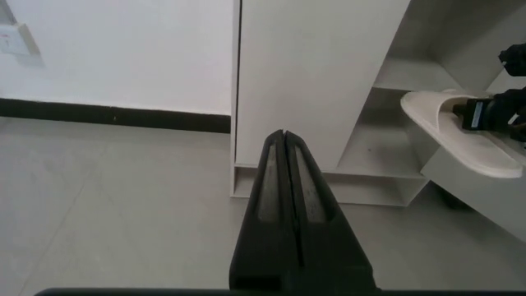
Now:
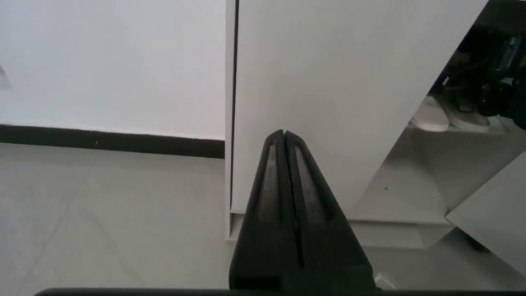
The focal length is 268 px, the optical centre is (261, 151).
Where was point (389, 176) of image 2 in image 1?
[371, 140]
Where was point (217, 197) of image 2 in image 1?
[222, 163]
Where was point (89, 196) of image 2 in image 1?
[110, 163]
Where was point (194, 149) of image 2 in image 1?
[201, 123]
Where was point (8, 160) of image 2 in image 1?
[37, 134]
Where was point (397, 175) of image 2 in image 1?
[378, 139]
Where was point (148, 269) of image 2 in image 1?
[165, 219]
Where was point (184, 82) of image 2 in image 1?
[194, 61]
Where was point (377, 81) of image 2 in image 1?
[350, 40]
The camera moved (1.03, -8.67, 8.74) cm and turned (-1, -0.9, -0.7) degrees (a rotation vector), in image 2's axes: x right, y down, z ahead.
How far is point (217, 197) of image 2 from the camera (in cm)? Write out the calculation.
In image 1: (222, 163)
Lens distortion: small
Without the rotation = (222, 163) rotated by (1, 0.9, 0.7) degrees = (226, 158)
Shift in y = 158 - 197 = -39 px
Pixels from centre = 158 - 151 = 7 px
Depth = (focal length × move down - pixels from centre × move ahead) / shift = (268 × (-8.67) - 7 × 8.74) / (-39) = (-2323.56 - 61.18) / (-39) = -2384.74 / (-39) = 61.1 cm
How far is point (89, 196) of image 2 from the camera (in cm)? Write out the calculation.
In image 1: (110, 163)
Lens distortion: small
Without the rotation = (110, 163) rotated by (1, 0.9, 0.7) degrees = (115, 156)
Shift in y = 156 - 196 = -40 px
Pixels from centre = 156 - 151 = 5 px
Depth = (focal length × move down - pixels from centre × move ahead) / shift = (268 × (-8.67) - 5 × 8.74) / (-40) = (-2323.56 - 43.7) / (-40) = -2367.26 / (-40) = 59.2 cm
